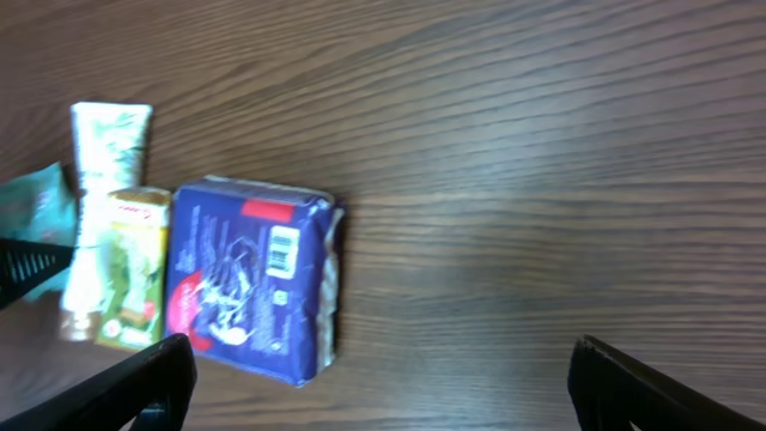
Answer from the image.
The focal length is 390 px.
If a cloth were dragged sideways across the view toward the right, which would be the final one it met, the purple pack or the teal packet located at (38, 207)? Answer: the purple pack
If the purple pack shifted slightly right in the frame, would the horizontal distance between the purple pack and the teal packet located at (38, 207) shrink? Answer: no
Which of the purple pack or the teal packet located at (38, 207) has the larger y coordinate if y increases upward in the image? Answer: the teal packet
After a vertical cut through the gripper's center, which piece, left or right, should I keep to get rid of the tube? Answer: right
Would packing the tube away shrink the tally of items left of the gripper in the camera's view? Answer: yes
